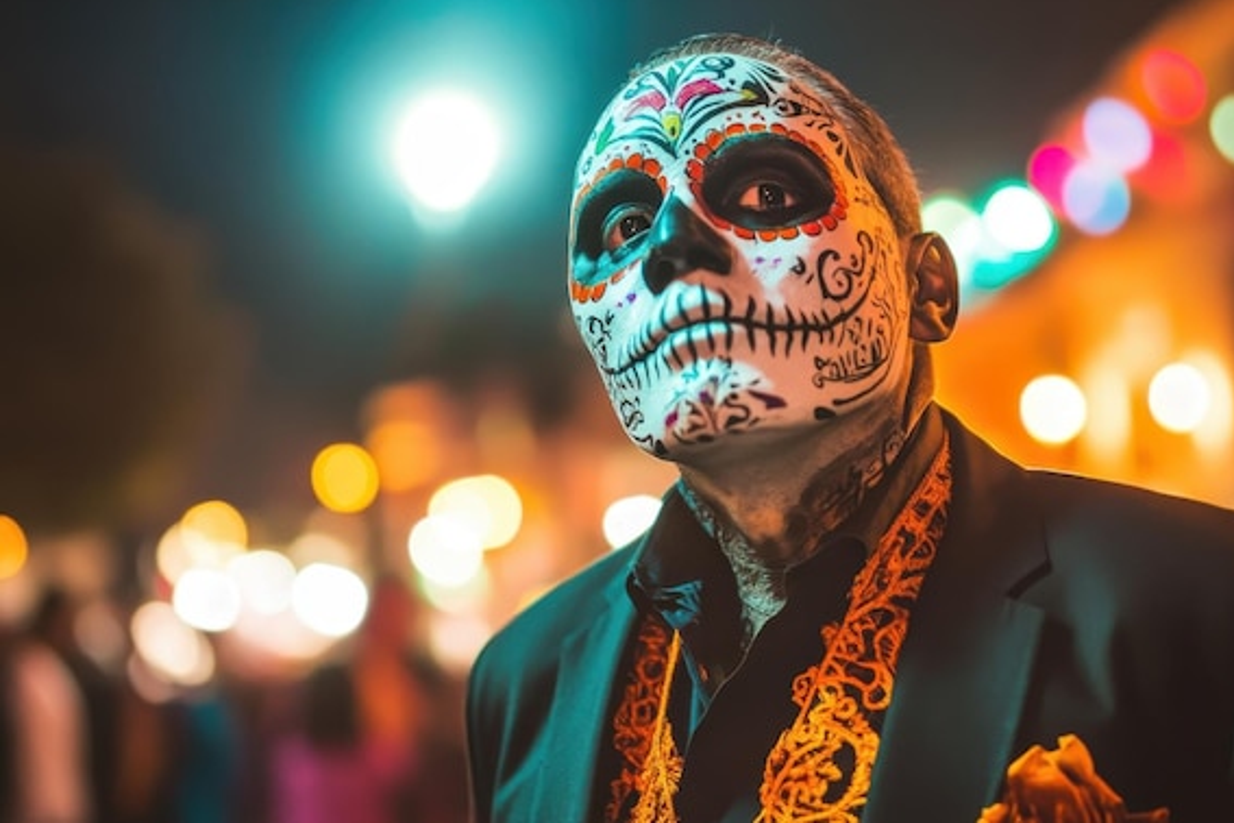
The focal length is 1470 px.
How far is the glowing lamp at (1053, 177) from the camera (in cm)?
471.5
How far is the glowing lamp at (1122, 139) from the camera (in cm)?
569.5
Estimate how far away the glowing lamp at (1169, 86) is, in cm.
600.4
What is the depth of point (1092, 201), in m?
6.156
